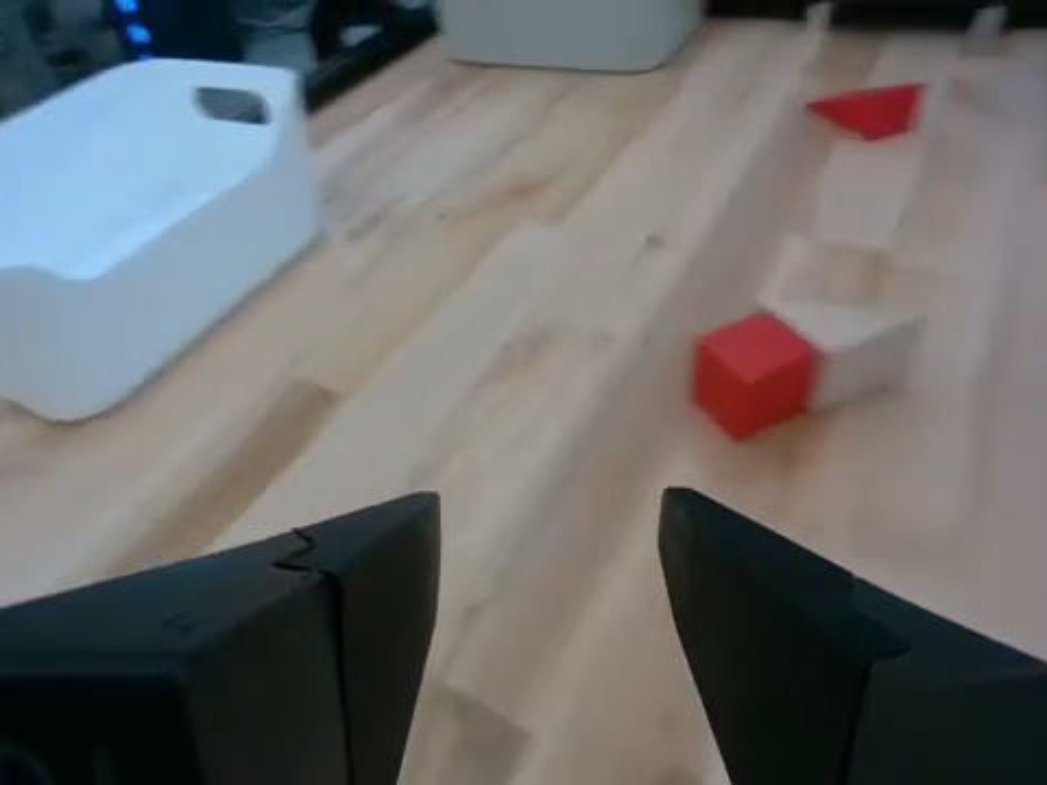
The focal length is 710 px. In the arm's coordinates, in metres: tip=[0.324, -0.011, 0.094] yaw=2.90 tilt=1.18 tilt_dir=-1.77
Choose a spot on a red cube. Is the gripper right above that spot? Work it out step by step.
Red cube: pixel (753, 371)
Going straight down, the gripper lands at: (563, 779)
Error right in the picture ≈ 0.073 m
Error up in the picture ≈ 0.114 m
Picture right, in the arm's axes = (cos(yaw), sin(yaw)) = (cos(2.90), sin(2.90)) = (-0.971, 0.239)
Picture up, in the arm's axes = (-sin(yaw), cos(yaw)) = (-0.239, -0.971)
Move = error right * picture right + error up * picture up = 0.073 * (-0.971, 0.239) + 0.114 * (-0.239, -0.971) = (-0.098, -0.093) m
Goal = tip + move = (0.324, -0.011) + (-0.098, -0.093) = (0.226, -0.104) m
Length of the move = sqrt((-0.098)^2 + (-0.093)^2) = 0.135 m
Lined up (within 0.02 m)? 0.135 >= 0.02, so no
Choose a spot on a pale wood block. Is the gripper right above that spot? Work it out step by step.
Pale wood block: pixel (858, 352)
Going straight down, the gripper lands at: (563, 779)
Error right in the picture ≈ 0.112 m
Error up in the picture ≈ 0.122 m
Picture right, in the arm's axes = (cos(yaw), sin(yaw)) = (cos(2.90), sin(2.90)) = (-0.971, 0.239)
Picture up, in the arm's axes = (-sin(yaw), cos(yaw)) = (-0.239, -0.971)
Move = error right * picture right + error up * picture up = 0.112 * (-0.971, 0.239) + 0.122 * (-0.239, -0.971) = (-0.138, -0.092) m
Goal = tip + move = (0.324, -0.011) + (-0.138, -0.092) = (0.186, -0.103) m
Length of the move = sqrt((-0.138)^2 + (-0.092)^2) = 0.166 m
Lined up (within 0.02 m)? 0.166 >= 0.02, so no
